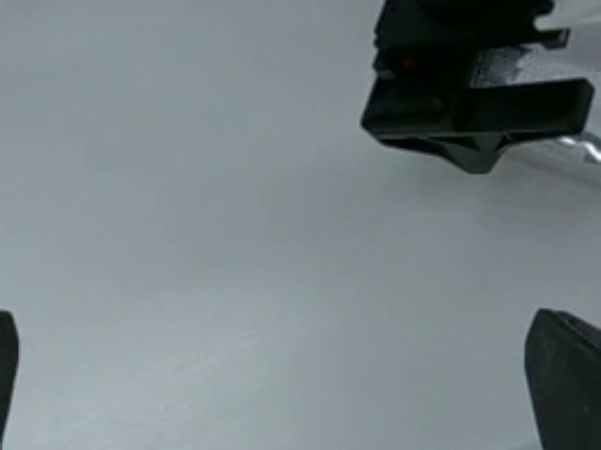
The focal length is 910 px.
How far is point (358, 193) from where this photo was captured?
1.570ft

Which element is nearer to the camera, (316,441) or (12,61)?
(316,441)

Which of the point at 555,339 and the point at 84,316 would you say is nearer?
the point at 555,339

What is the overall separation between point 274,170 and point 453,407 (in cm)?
15.9

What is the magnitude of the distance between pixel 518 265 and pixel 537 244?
0.015 meters

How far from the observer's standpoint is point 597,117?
0.462 metres

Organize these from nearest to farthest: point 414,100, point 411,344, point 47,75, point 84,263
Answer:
point 414,100
point 411,344
point 84,263
point 47,75

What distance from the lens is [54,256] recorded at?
0.491 metres

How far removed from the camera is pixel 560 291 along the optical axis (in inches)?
17.20

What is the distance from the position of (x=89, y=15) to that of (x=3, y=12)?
61mm

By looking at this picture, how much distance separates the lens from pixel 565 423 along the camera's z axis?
0.441 feet

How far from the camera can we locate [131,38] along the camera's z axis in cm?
55.3

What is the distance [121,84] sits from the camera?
1.763ft

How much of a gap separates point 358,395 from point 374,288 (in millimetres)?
55

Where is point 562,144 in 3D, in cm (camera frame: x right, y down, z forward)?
(13.4, -4.1, 46.8)

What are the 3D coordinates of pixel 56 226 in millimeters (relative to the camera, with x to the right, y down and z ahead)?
(-135, 1, 499)

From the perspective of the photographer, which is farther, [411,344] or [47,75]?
[47,75]

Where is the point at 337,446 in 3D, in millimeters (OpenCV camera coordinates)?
(17, 102, 420)

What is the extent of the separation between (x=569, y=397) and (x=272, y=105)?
0.396 metres

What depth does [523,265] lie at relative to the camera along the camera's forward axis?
1.461 ft

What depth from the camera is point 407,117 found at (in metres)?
0.391

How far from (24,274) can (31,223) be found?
0.031m

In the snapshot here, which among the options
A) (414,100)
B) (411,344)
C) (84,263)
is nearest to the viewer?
(414,100)
